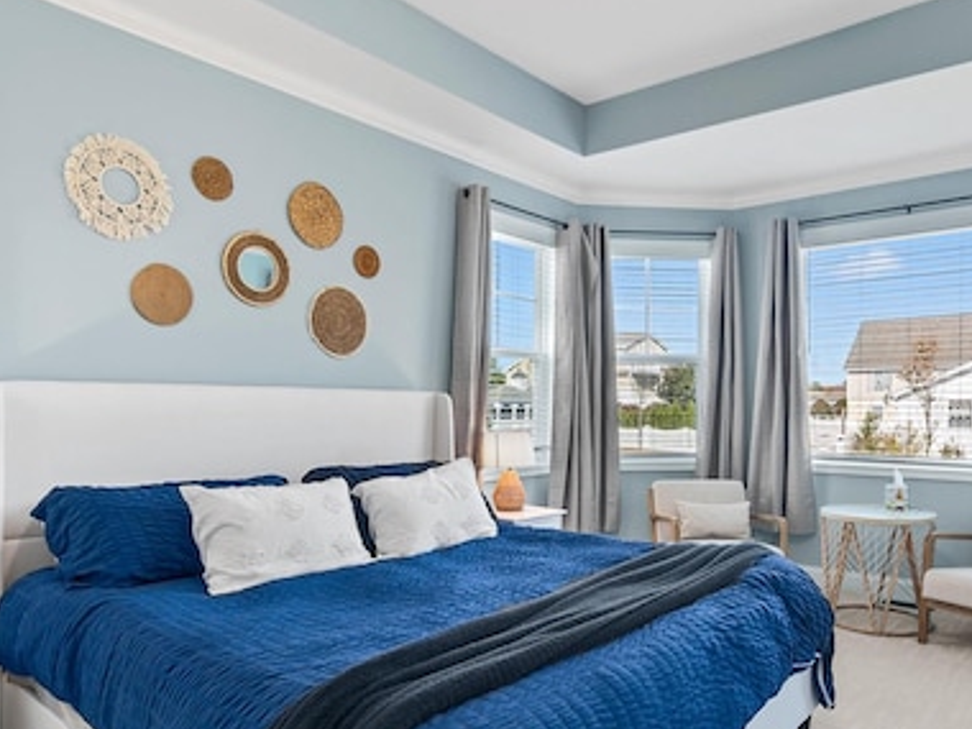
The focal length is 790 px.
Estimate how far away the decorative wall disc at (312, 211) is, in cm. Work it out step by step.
Opposite edges: (315, 181), (315, 250)
Physical size ≈ 33.2 cm
Size in pixels = 250 - 181 = 69 px
Distance from the camera = focal length × physical size / size in pixels = 790 × 33.2 / 69 = 380.1 cm
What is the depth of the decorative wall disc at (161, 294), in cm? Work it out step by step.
Opposite edges: (129, 294), (193, 294)
Physical size ≈ 26.5 cm
Size in pixels = 193 - 129 = 64 px
Distance from the camera = focal length × physical size / size in pixels = 790 × 26.5 / 64 = 327.1 cm
